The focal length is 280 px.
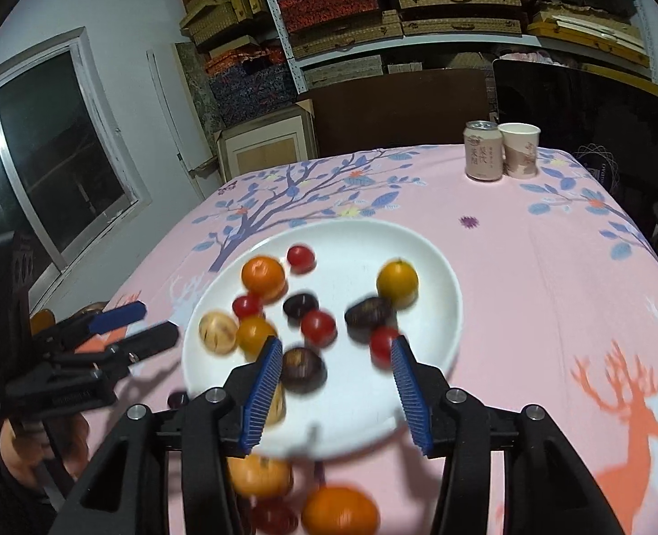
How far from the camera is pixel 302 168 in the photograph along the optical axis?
617 mm

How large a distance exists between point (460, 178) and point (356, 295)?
299 mm

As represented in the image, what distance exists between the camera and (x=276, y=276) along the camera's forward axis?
11.06 inches

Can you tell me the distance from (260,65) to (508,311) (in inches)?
71.08

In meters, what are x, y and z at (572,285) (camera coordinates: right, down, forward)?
(0.241, 0.017, 0.197)

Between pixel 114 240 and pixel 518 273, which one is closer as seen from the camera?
pixel 518 273

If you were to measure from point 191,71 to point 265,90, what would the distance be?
52.5 cm

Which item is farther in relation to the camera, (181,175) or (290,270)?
(181,175)

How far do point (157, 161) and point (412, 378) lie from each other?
63.48 inches

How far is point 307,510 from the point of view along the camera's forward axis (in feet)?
0.371

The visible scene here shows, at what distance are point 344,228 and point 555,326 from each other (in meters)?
0.249

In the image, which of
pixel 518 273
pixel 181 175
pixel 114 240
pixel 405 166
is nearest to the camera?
pixel 518 273

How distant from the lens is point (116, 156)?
1057 millimetres

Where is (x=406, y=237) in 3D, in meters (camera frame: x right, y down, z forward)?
(0.079, -0.031, 0.277)

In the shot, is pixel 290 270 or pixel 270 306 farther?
pixel 290 270

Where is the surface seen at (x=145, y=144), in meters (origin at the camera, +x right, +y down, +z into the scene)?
(-0.978, -0.652, 1.139)

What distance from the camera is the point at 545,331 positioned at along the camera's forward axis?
181 millimetres

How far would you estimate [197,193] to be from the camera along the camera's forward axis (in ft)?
4.919

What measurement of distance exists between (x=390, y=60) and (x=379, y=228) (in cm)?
119.7

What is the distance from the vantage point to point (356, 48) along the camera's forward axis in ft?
3.223

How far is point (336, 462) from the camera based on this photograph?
0.162 meters

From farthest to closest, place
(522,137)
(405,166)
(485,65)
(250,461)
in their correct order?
(485,65)
(405,166)
(522,137)
(250,461)

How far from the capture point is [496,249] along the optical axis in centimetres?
27.1
